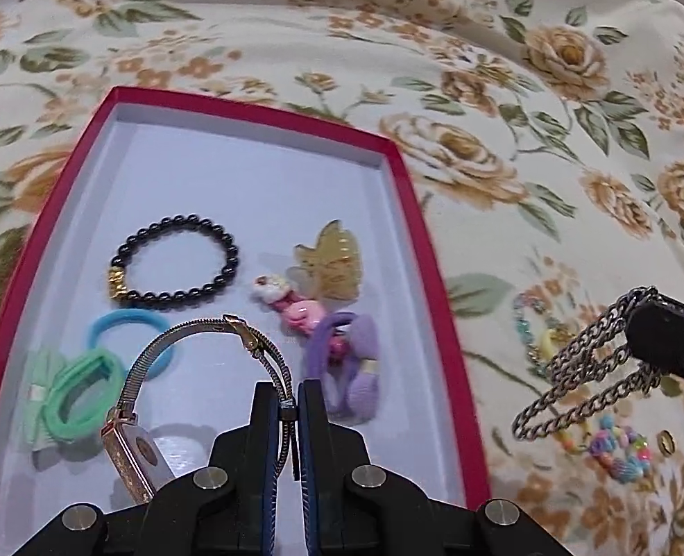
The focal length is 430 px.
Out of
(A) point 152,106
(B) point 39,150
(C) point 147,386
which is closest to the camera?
(C) point 147,386

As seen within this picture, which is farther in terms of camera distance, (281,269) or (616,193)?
(616,193)

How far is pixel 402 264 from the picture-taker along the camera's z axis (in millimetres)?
271

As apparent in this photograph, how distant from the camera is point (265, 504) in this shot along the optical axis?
75 millimetres

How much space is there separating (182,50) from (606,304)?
0.442 metres

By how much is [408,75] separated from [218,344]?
0.369 m

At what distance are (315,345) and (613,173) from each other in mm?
571

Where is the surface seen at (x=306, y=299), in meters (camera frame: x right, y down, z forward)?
(-0.018, 0.011, 0.220)

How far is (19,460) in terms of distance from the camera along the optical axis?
4.91 inches

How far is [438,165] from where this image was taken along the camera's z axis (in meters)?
0.346

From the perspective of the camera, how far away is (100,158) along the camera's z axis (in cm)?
23.3

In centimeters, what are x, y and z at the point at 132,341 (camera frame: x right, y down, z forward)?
(-9.5, 2.9, 17.6)

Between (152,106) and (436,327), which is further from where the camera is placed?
(152,106)

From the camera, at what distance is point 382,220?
0.291m

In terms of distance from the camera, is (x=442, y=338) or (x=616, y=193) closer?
(x=442, y=338)

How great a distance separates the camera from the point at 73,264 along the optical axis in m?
0.186

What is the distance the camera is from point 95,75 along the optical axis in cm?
28.5

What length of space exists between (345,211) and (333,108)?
117 mm

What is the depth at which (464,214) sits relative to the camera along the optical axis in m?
0.321

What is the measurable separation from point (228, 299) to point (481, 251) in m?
0.189

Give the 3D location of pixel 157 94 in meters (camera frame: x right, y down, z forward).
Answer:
(-0.124, -0.129, 0.257)

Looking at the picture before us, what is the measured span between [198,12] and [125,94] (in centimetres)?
19.3

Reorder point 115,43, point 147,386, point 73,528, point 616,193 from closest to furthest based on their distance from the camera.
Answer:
point 73,528 < point 147,386 < point 115,43 < point 616,193
